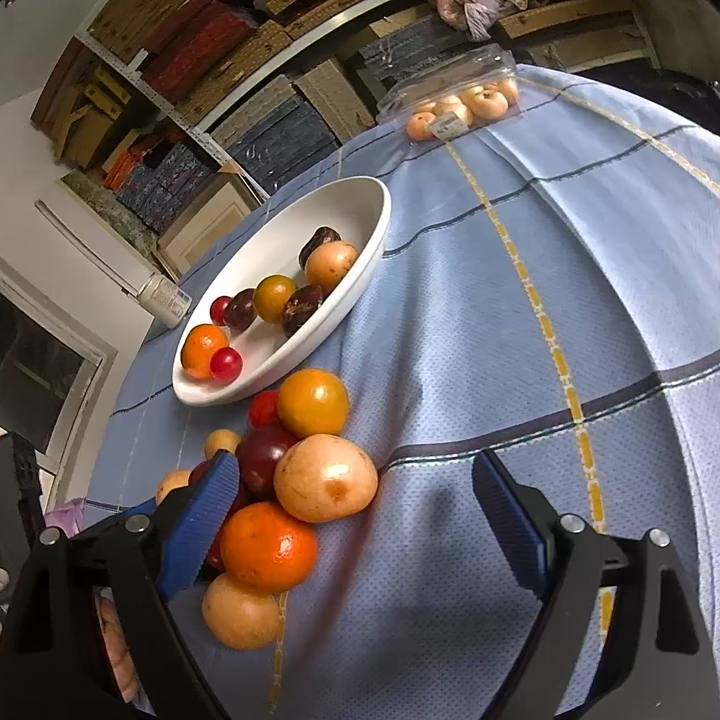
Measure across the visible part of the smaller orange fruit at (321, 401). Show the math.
Real size ≈ 3.7 cm
Edge pixels: (277, 406), (348, 399)
Apparent size = √((348 - 277)² + (406 - 399)²) = 71 px
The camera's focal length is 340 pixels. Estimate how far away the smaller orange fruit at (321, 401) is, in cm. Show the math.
Distance from the camera = focal length × real size / apparent size = 340 × 3.7 / 71 = 17.7 cm
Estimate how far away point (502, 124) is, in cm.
26.3
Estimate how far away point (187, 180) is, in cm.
126.8
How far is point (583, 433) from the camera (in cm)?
10.7
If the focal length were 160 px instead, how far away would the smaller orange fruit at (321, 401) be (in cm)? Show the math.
Distance from the camera = focal length × real size / apparent size = 160 × 3.7 / 71 = 8.3 cm
